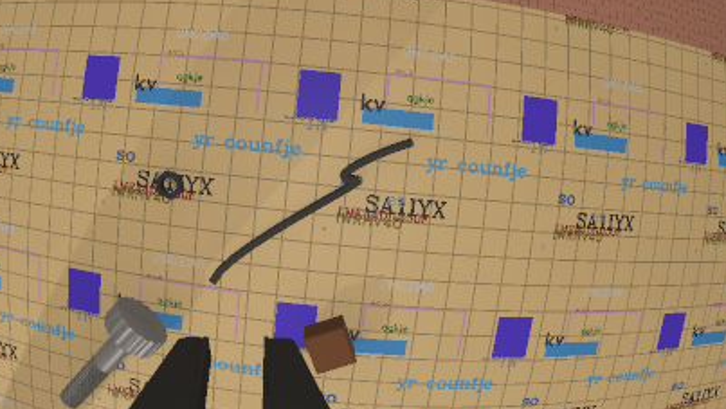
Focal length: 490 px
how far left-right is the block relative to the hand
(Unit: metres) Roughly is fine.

0.04 m to the right

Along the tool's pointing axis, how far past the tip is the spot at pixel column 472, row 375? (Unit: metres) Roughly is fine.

0.17 m

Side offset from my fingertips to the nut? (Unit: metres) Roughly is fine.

0.08 m to the left

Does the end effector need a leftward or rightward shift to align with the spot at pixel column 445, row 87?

right

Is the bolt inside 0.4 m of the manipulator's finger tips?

yes

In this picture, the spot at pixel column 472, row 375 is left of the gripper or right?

right

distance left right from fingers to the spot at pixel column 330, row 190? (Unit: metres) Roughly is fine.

0.04 m to the right

